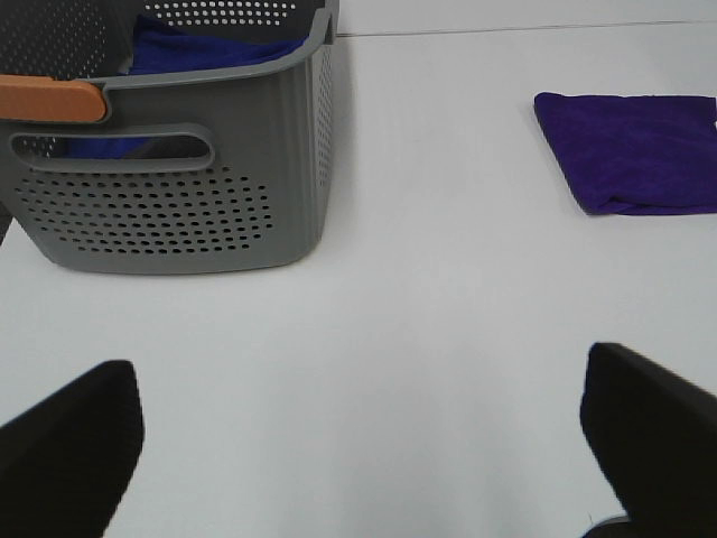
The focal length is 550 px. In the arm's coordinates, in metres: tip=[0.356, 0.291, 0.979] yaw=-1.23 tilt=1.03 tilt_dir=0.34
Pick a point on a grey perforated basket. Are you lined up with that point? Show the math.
Grey perforated basket: pixel (180, 202)
Going straight down, the gripper lands: below the image
Gap right in the image ≈ -0.114 m
Gap up in the image ≈ 0.206 m
Image right, in the arm's axes = (cos(yaw), sin(yaw)) = (cos(-1.23), sin(-1.23)) = (0.334, -0.942)
Image up, in the arm's axes = (-sin(yaw), cos(yaw)) = (0.942, 0.334)
Move = gap right × image right + gap up × image up = -0.114 × (0.334, -0.942) + 0.206 × (0.942, 0.334) = (0.156, 0.176) m
New position = tip + move = (0.356, 0.291) + (0.156, 0.176) = (0.512, 0.467) m
Length of the move = √(0.156² + 0.176²) = 0.235 m
Lined up (within 0.02 m)? 0.235 ≥ 0.02, so no
